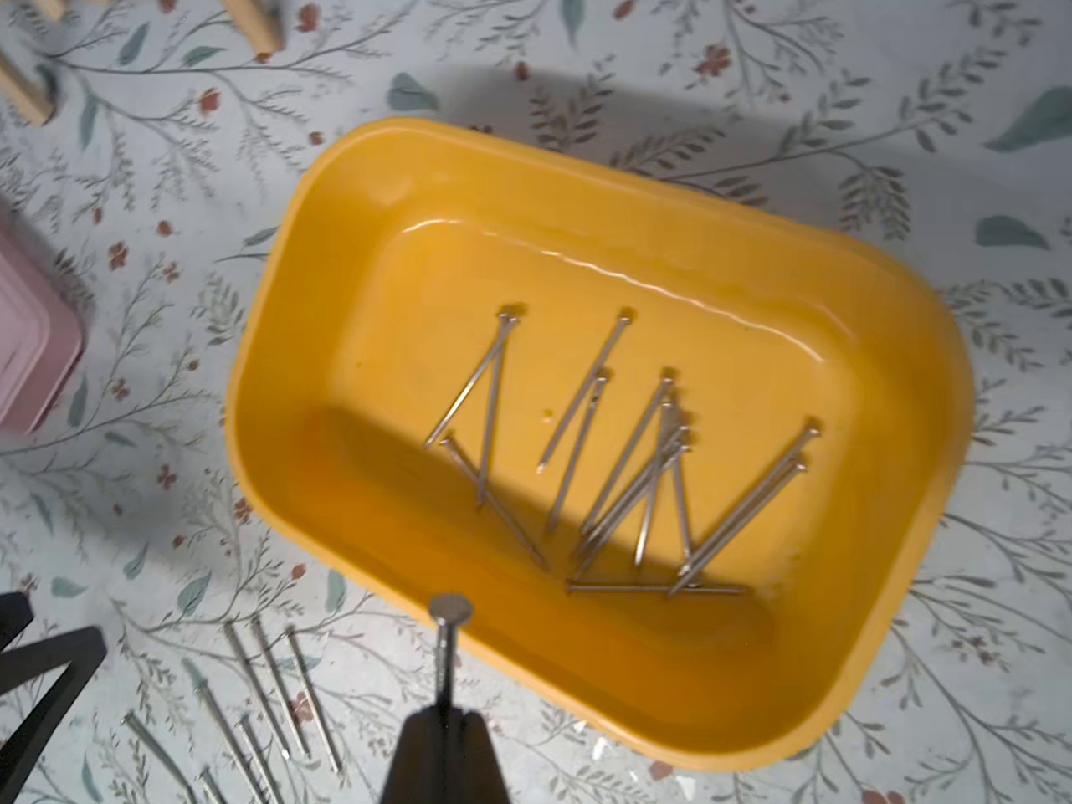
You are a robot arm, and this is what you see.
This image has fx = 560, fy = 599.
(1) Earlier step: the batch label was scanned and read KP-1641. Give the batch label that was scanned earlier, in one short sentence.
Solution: The scanned batch label was KP-1641.
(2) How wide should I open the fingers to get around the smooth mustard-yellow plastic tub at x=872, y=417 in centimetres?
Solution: roughly 16.6 centimetres
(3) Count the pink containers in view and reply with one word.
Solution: One
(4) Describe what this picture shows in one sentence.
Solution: A gripper holds a nail near a yellow tub with more nails in it, on a floral-patterned surface where other nails lie loose.
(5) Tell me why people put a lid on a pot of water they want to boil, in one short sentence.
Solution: A lid keeps the heat in, so the water boils sooner.
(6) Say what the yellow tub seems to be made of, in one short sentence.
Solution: It seems to be made of plastic.
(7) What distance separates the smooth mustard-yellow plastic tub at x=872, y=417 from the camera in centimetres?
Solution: roughly 21.1 centimetres
